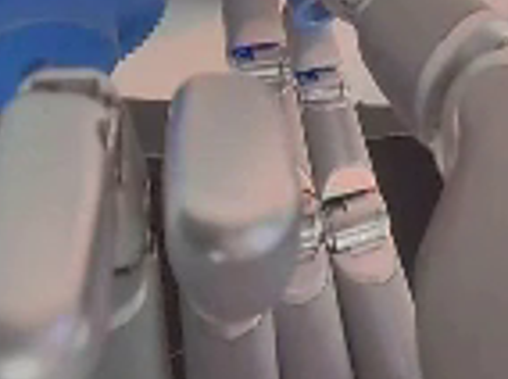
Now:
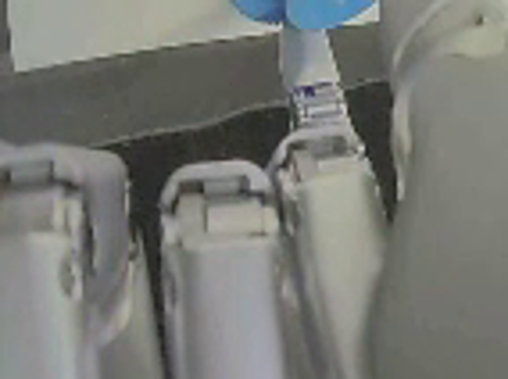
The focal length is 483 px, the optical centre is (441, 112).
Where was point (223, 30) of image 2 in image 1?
out of view
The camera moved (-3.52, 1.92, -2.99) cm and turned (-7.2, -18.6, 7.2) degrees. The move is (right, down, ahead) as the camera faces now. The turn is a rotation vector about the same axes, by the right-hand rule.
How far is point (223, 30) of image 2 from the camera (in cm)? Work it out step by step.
Match in image 1: out of view, so can't triangulate
Estimated depth ≈ 15.3 cm
